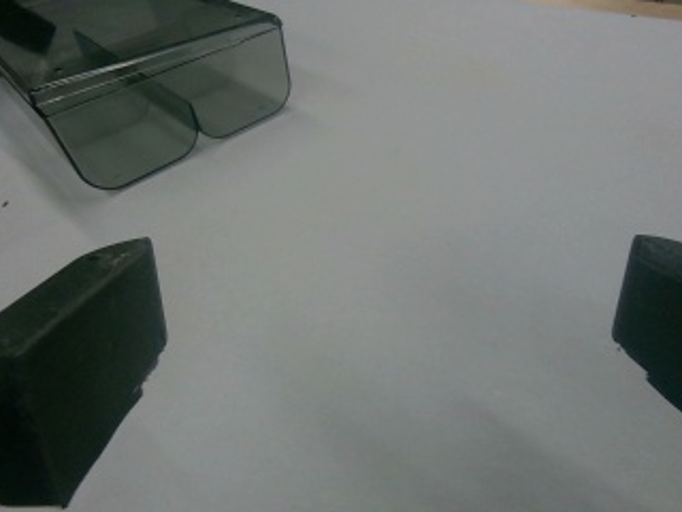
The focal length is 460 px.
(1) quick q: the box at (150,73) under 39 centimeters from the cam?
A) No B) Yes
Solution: B
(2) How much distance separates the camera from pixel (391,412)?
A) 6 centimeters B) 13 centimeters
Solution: B
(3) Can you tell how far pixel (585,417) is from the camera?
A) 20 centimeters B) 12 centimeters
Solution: B
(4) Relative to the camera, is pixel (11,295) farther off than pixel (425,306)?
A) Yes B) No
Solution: A
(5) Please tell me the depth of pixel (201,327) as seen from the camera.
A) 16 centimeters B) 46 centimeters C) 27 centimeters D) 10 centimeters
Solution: A
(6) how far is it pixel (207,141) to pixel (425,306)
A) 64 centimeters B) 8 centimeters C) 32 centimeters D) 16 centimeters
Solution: D
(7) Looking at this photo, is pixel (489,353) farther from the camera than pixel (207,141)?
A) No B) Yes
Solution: A
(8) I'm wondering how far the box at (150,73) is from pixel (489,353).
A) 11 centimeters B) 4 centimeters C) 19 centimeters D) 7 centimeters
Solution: C
